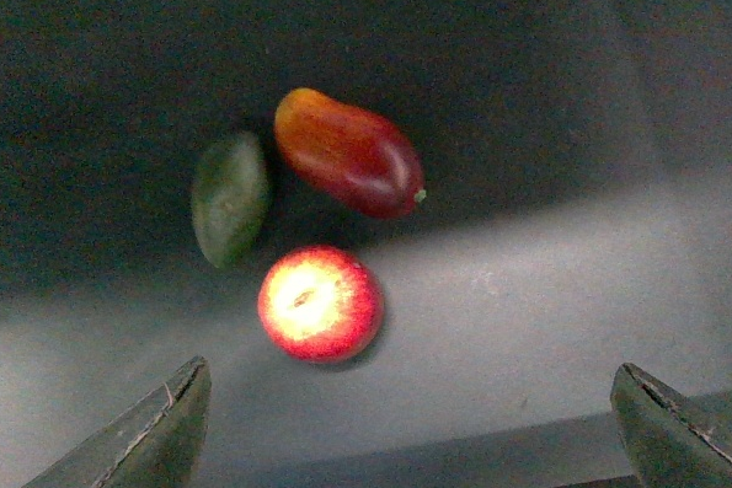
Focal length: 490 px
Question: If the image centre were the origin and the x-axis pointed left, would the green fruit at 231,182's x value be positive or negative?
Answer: positive

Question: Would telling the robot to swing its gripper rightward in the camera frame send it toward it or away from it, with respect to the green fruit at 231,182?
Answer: away from it

